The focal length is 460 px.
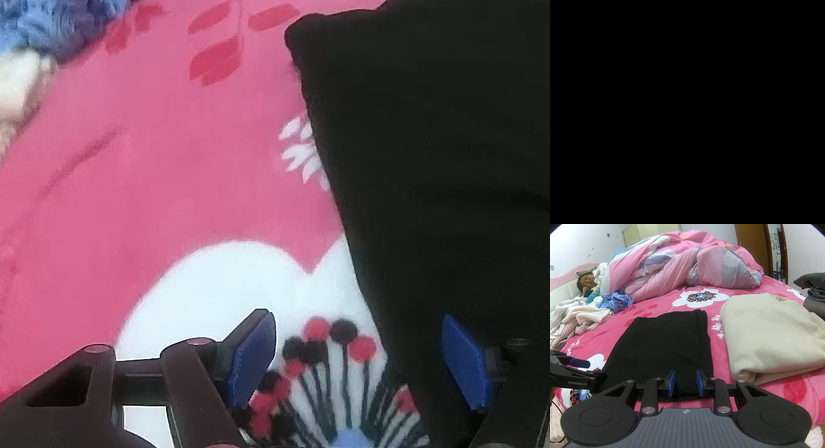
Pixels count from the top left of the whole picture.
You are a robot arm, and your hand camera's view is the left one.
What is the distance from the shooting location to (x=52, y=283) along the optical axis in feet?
0.843

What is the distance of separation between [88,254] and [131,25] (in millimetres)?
359

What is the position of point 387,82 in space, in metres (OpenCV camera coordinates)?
(0.056, -0.073, 0.227)

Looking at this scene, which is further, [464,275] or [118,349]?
[118,349]

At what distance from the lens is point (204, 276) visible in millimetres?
217

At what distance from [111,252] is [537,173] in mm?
222

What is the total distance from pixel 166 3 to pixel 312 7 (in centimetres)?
22.2

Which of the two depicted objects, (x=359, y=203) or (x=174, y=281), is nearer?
(x=359, y=203)

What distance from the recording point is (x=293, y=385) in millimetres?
167

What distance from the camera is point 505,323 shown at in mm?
143

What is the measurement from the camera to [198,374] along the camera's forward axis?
90 mm

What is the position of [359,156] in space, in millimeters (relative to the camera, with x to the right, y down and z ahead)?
(38, -31, 208)

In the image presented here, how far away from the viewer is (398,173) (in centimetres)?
19.4

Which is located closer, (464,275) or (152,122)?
(464,275)

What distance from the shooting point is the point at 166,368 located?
0.093 m

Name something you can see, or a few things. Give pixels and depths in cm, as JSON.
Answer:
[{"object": "pink floral plush blanket", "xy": [121, 175], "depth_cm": 29.9}]

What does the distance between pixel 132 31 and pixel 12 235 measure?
0.960 ft

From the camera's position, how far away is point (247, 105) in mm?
302
